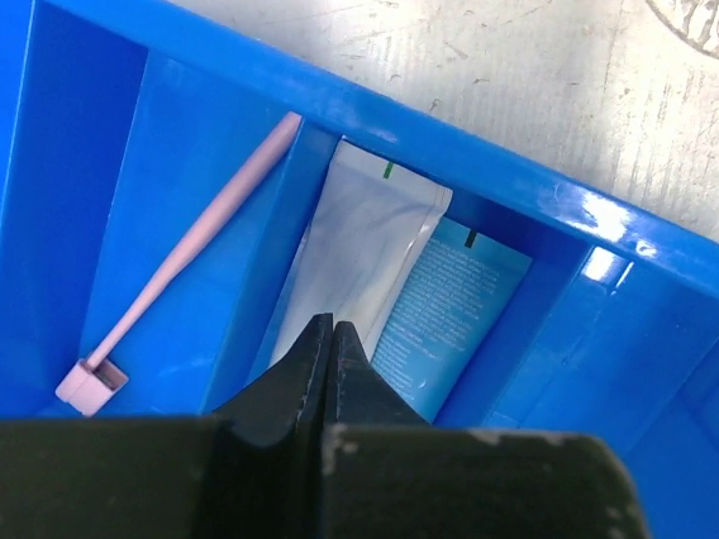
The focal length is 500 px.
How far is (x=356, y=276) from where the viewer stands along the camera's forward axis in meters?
0.188

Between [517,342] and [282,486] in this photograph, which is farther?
[517,342]

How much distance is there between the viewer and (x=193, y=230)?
7.81 inches

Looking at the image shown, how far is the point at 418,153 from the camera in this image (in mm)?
106

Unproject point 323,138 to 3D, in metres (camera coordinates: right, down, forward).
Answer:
(-0.012, -0.043, 0.165)

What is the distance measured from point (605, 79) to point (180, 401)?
0.733 feet

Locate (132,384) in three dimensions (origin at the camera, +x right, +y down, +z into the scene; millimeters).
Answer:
(-110, 55, 236)

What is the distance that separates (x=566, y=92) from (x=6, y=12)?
8.65 inches

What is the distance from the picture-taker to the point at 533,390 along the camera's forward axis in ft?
0.663

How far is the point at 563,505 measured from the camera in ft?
0.099

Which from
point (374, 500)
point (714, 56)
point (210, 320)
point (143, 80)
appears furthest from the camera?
point (210, 320)

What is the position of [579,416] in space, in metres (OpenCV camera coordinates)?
(0.091, 0.061, 0.205)

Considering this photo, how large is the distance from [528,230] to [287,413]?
0.134 meters

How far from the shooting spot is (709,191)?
178mm

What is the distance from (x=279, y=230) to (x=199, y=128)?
62 millimetres

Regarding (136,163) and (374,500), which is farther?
(136,163)

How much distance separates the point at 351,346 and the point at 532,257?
9.5cm

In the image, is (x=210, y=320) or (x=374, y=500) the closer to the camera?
(x=374, y=500)

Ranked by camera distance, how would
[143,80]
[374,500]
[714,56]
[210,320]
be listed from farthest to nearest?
[210,320]
[143,80]
[714,56]
[374,500]

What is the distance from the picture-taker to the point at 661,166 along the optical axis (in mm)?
178

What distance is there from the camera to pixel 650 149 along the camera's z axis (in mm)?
177

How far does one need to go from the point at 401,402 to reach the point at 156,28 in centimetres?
9.3

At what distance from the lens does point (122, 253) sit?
21.7 cm
